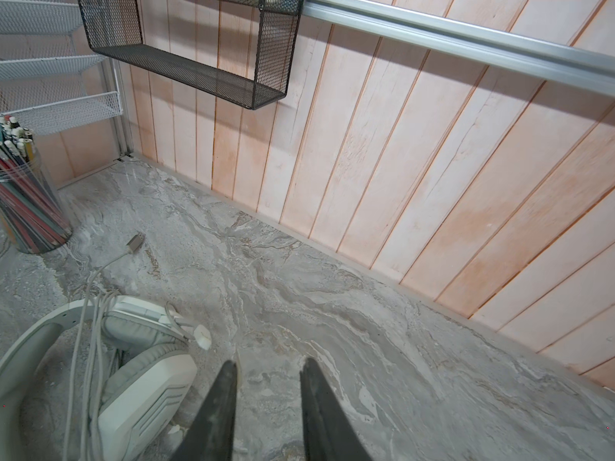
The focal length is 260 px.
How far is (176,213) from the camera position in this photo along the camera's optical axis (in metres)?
0.520

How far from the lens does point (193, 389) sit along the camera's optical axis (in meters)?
0.316

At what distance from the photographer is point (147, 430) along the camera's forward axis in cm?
22.5

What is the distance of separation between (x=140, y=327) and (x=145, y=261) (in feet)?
0.645

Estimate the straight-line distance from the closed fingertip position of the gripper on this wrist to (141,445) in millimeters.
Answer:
243

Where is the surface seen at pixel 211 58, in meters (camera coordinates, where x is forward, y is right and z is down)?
(0.474, -0.188, -0.315)

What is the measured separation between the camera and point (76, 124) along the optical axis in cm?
41.9

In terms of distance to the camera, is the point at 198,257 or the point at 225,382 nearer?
the point at 225,382

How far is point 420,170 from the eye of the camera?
0.463m

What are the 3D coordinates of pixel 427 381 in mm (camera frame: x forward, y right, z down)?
(425, 175, 213)

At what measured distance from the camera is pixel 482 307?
550 millimetres

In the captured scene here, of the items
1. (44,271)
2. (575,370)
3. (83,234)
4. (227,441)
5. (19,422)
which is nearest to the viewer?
(227,441)

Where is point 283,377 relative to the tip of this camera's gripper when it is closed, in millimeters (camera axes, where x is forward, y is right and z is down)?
(269, -20, 143)

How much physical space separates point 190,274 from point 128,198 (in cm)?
24.5

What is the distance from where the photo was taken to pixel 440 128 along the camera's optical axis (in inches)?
16.71

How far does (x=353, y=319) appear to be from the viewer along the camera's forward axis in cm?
46.3

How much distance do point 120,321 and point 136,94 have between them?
56.1 centimetres

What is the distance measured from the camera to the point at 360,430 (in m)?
0.349

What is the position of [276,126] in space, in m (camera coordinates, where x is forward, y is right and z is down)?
(0.505, -0.066, -0.194)

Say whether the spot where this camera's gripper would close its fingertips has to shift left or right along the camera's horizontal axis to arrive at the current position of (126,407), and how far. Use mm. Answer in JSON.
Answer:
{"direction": "left", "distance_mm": 144}

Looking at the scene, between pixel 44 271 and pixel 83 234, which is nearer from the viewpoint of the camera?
pixel 44 271

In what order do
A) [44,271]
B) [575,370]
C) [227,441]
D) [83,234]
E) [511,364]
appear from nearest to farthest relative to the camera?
[227,441]
[44,271]
[83,234]
[511,364]
[575,370]

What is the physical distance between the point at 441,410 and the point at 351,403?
133mm

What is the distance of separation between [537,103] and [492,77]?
6.3 cm

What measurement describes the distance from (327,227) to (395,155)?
0.192 metres

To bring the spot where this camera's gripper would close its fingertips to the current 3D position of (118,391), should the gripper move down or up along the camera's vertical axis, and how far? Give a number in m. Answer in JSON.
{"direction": "down", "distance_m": 0.089}
